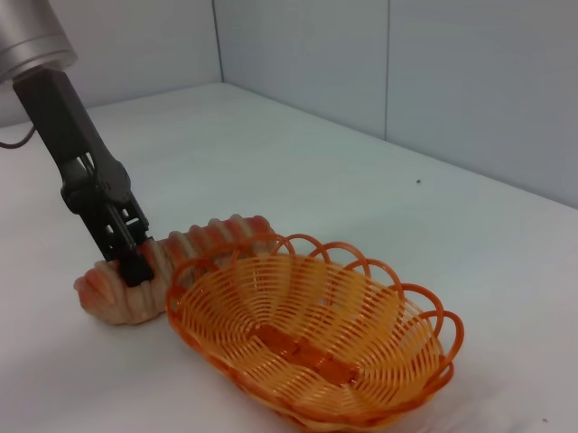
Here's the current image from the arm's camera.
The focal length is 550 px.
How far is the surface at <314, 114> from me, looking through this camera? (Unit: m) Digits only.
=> 0.770
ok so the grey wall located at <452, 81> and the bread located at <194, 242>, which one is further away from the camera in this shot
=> grey wall
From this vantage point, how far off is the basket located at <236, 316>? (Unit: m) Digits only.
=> 0.355
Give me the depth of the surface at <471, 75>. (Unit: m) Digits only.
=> 0.525
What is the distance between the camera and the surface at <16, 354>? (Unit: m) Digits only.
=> 0.353
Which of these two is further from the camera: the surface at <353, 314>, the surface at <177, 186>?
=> surface at <177, 186>
